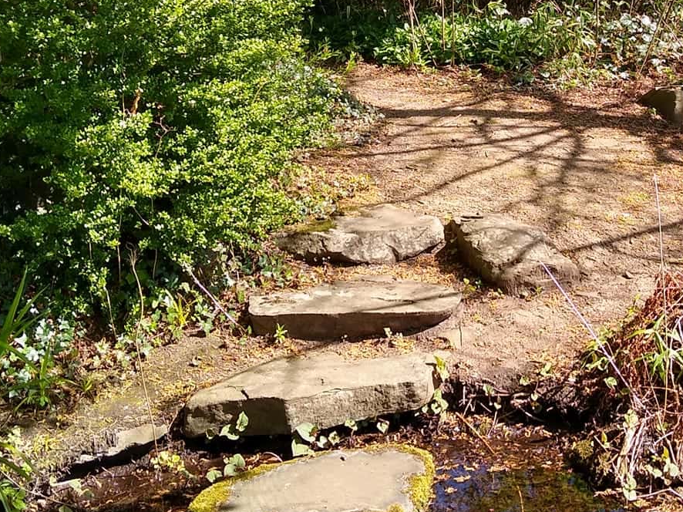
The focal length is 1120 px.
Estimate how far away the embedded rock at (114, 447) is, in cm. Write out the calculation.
Edge pixels: (73, 459), (167, 436)
True size ≈ 35.4 cm
Size in pixels = sqrt((167 - 73)^2 + (459 - 436)^2) = 97 px
Distance = focal length * true size / size in pixels = 1120 * 35.4 / 97 = 408.7 cm
